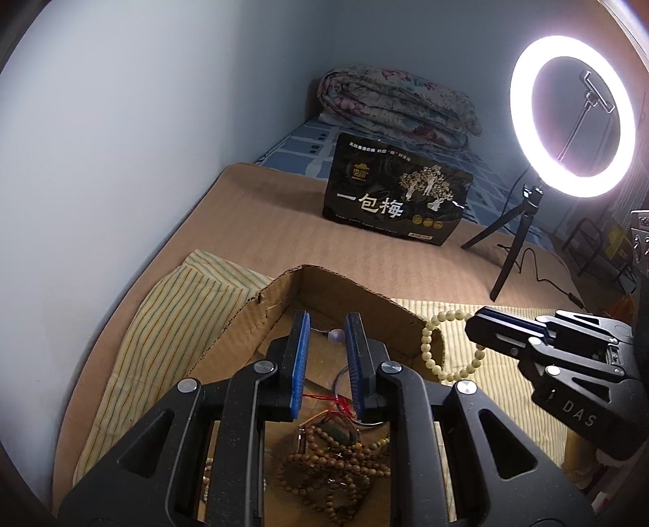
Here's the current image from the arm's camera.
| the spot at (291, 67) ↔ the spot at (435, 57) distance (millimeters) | 856 |
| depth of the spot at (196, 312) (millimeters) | 242 |
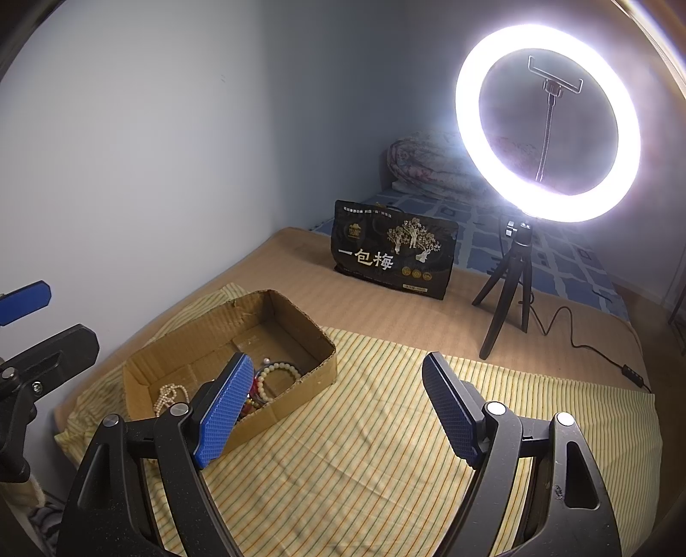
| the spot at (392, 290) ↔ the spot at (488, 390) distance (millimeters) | 258 |
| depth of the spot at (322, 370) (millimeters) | 280 |
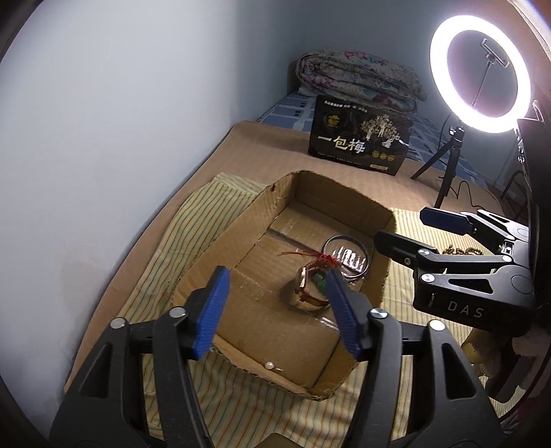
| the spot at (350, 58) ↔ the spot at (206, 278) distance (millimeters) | 1132 |
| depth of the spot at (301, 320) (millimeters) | 214 |
